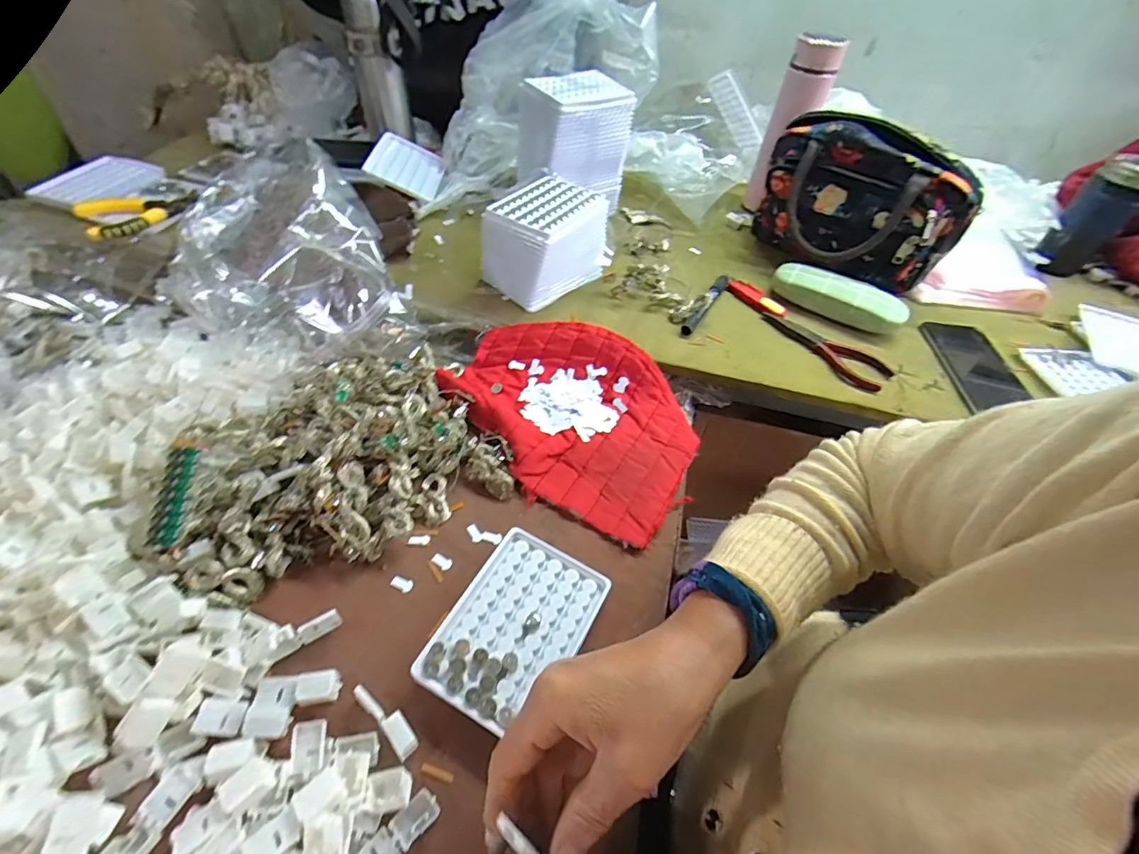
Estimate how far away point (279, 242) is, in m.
0.418
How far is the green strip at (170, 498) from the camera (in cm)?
37.5
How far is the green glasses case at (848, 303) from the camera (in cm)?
59.6
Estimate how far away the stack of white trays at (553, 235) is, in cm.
58.0
